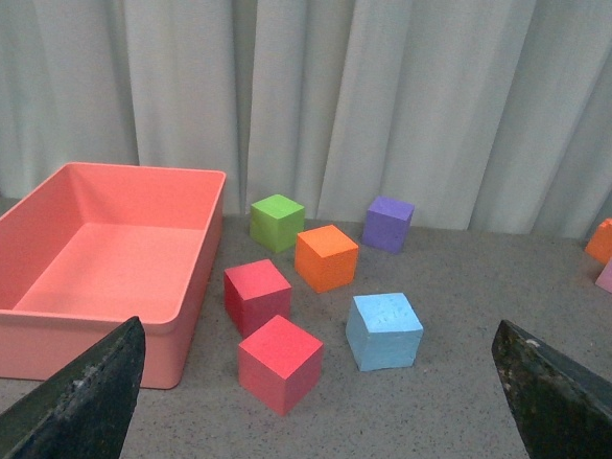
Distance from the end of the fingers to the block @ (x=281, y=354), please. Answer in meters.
0.297
